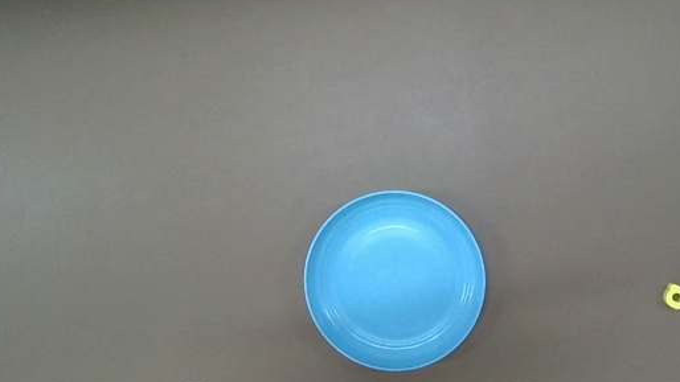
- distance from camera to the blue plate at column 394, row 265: 57.3 cm
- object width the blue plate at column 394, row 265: 19.7 cm
